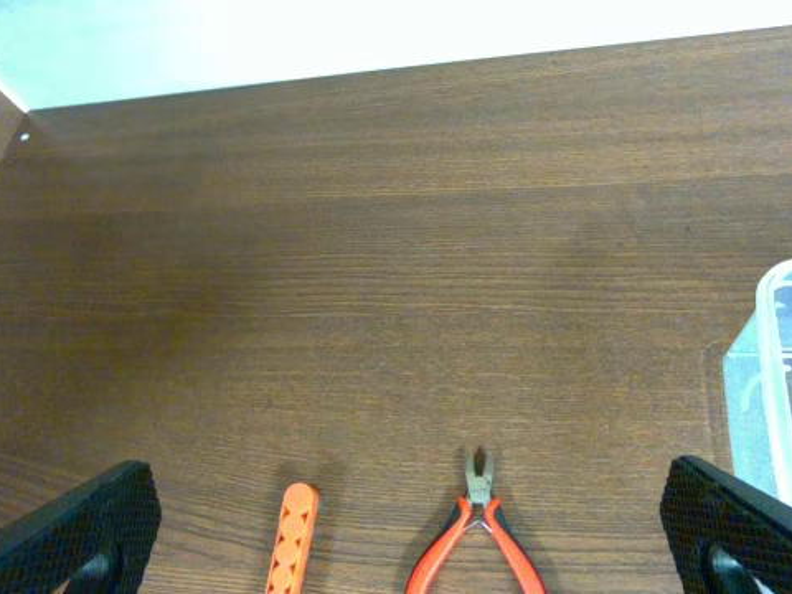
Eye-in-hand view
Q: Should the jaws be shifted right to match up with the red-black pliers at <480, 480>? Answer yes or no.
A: yes
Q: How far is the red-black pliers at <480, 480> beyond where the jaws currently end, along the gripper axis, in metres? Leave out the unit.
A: 0.169
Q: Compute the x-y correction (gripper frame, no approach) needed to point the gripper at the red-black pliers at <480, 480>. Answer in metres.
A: right: 0.040, down: 0.167
